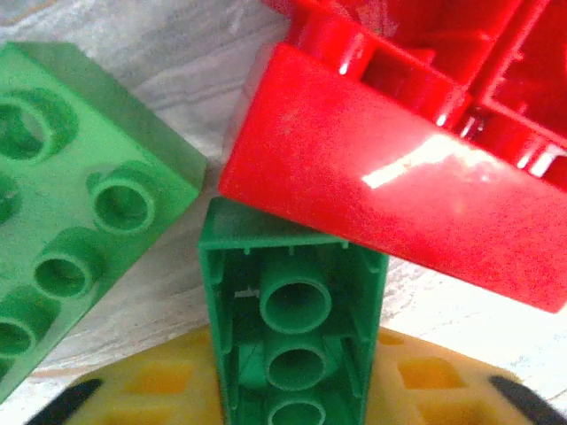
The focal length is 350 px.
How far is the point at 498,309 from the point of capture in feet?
0.340

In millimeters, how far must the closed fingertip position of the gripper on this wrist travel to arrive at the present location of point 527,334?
78

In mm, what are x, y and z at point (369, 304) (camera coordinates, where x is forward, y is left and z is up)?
(64, -15, -17)

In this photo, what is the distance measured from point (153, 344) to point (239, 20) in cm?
8.0

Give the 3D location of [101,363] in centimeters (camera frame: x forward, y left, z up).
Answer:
(9.2, 5.0, -4.0)

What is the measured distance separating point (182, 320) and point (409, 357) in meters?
0.056

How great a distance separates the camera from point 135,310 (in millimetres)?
86

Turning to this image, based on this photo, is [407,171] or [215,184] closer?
[407,171]

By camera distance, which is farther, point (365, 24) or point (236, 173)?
point (365, 24)

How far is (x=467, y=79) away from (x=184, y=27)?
0.048 m

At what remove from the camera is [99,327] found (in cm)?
8.7

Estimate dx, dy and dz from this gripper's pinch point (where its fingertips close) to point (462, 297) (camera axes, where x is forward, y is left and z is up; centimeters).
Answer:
(0.7, -4.9, 1.0)

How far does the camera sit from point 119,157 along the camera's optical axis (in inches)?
2.02

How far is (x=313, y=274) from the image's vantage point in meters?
0.062

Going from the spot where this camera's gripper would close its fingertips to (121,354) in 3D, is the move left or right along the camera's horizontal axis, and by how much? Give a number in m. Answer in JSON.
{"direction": "left", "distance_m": 0.045}

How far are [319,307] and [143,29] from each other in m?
0.060

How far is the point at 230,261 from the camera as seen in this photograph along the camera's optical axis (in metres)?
0.074

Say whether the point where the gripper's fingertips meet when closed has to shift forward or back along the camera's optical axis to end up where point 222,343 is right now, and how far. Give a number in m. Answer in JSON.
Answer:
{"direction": "back", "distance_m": 0.028}

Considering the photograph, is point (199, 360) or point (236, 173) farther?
point (199, 360)

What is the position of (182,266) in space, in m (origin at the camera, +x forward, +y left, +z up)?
(0.083, 0.025, -0.013)

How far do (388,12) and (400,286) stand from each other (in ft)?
0.216

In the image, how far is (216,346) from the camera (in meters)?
0.063

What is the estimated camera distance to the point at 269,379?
0.229 ft

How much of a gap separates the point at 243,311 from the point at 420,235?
0.156 feet

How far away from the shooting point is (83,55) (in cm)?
6.1
